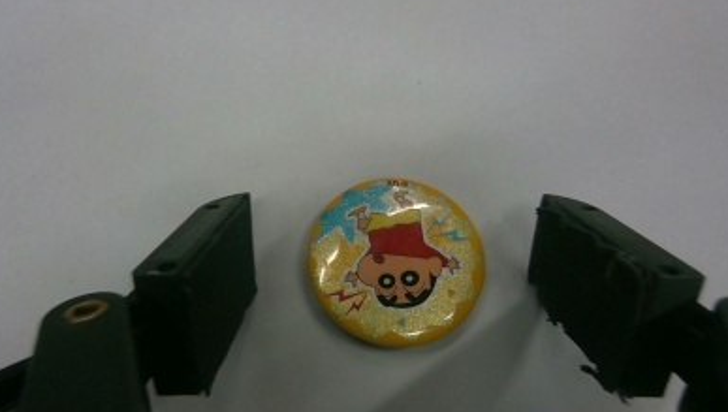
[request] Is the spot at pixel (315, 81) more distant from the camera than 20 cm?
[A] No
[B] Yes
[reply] A
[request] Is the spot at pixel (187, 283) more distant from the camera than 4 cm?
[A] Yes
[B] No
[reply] A
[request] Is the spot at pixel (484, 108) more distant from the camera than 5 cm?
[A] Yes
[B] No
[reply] A
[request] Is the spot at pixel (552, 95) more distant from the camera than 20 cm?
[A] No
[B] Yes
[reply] A
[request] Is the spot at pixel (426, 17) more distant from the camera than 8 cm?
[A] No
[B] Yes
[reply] B
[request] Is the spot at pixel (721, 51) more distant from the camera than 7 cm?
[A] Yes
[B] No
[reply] A
